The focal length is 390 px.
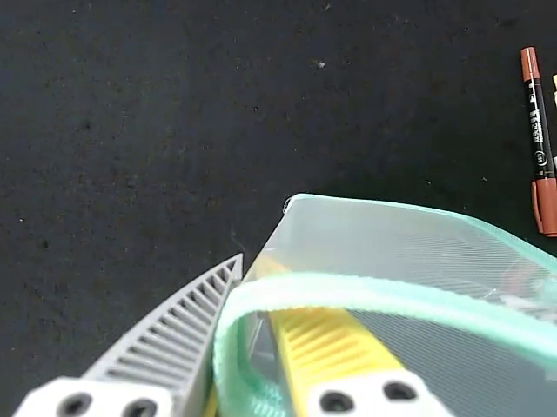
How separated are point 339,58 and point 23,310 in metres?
0.26

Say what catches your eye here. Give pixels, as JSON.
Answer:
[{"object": "brown marker", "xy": [538, 138]}, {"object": "translucent pouch", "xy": [409, 253]}]

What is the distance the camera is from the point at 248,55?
0.25 metres

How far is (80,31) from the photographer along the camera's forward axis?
259mm

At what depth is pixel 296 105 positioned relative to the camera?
25.1 cm

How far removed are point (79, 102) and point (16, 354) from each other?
0.541 feet

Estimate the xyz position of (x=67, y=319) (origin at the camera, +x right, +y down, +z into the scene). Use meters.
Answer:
(-0.126, 0.072, 0.248)

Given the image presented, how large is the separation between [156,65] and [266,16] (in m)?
0.08

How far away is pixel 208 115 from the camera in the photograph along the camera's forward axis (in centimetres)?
25.2

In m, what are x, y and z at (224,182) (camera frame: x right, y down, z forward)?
(-0.028, -0.013, 0.249)

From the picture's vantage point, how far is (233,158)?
24.9 cm

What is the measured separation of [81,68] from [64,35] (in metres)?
0.03

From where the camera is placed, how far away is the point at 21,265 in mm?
251

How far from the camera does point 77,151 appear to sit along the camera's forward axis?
10.06 inches

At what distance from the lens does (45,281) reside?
249 mm
